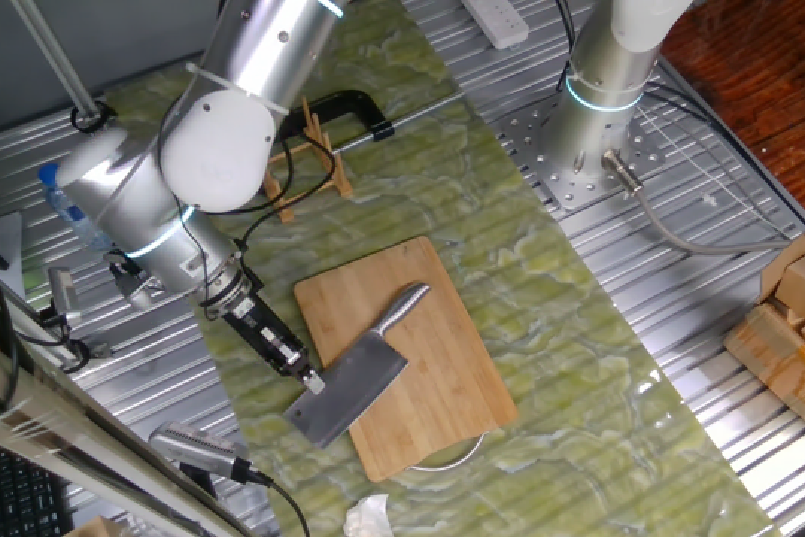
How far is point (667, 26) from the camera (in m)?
0.945
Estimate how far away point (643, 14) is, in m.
0.903
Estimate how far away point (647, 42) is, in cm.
96.2
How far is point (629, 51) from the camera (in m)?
0.971
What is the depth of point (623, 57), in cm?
98.1
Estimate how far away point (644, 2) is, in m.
0.885
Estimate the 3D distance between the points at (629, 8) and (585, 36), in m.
0.120
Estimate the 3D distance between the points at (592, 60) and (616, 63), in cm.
3.7
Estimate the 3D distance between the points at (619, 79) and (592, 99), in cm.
5.7
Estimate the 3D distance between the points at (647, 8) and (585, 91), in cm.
18.7
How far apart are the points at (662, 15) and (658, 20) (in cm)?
0.8
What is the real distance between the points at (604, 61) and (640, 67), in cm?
5.6
